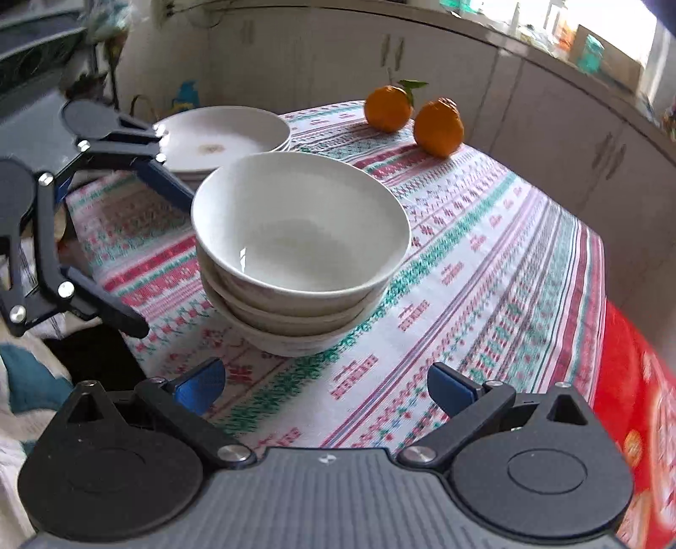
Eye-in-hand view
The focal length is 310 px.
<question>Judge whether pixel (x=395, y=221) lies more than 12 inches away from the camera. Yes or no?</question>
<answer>No.</answer>
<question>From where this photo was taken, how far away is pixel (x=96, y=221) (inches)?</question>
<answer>10.0</answer>
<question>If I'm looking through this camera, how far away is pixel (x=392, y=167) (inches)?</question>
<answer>15.1</answer>
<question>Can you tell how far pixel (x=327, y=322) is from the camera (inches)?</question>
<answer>5.4</answer>
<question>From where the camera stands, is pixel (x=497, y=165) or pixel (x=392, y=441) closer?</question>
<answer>pixel (x=392, y=441)</answer>
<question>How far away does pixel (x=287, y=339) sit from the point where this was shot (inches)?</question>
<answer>5.7</answer>
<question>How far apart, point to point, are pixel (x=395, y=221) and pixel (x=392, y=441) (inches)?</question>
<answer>5.0</answer>
